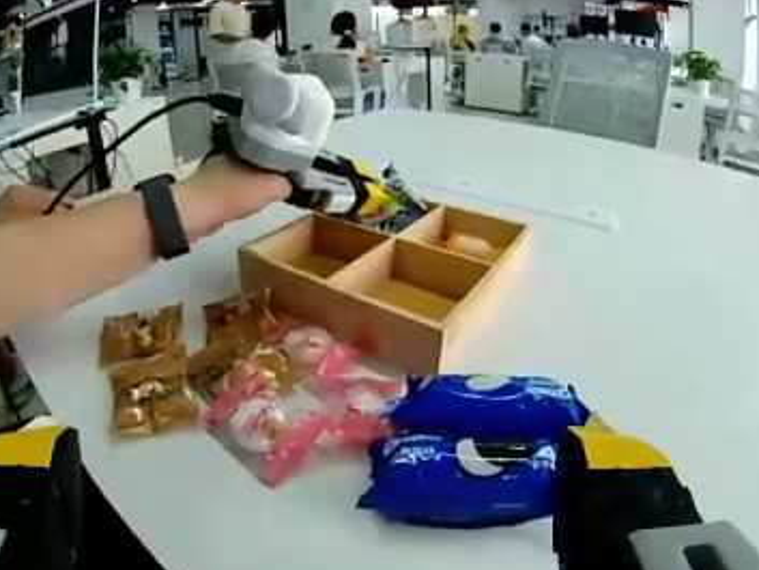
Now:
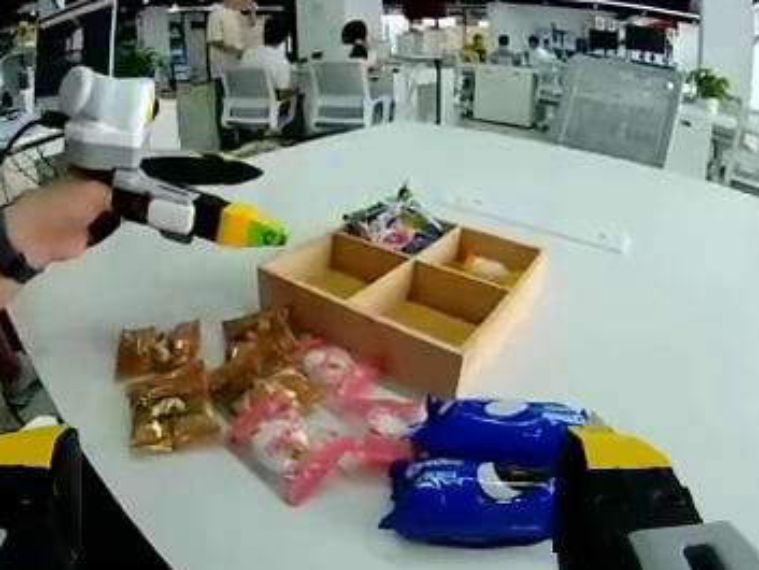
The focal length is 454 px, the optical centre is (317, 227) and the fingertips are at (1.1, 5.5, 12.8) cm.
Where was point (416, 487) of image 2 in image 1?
[392, 463]
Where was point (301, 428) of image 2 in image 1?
[278, 407]
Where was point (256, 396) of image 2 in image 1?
[235, 377]
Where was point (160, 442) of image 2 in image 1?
[140, 425]
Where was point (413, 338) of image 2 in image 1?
[394, 315]
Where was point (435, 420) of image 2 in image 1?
[414, 396]
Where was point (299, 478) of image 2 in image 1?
[277, 458]
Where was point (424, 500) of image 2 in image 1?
[402, 477]
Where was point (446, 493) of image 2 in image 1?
[423, 469]
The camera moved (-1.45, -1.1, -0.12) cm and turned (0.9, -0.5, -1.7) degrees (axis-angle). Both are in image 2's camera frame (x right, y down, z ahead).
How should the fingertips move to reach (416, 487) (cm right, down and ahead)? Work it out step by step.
Same point in image 1: (392, 463)
Lens distortion: too large to triangulate
Depth ≈ 19.3 cm
Right of the camera ≈ 4.8 cm
Down from the camera ≈ 12.8 cm
Offset = (right, down, depth) - fingertips = (4.8, 12.8, 19.3) - (1.1, 5.5, 12.8) = (3.7, 7.3, 6.5) cm
Is that point where the fingertips would close? no
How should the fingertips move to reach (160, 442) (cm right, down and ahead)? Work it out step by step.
Same point in image 1: (140, 425)
Lens distortion: too large to triangulate
Depth ≈ 26.0 cm
Right of the camera ≈ -10.3 cm
Down from the camera ≈ 14.0 cm
Offset = (right, down, depth) - fingertips = (-10.3, 14.0, 26.0) - (1.1, 5.5, 12.8) = (-11.4, 8.5, 13.2) cm
Is that point where the fingertips would close? no
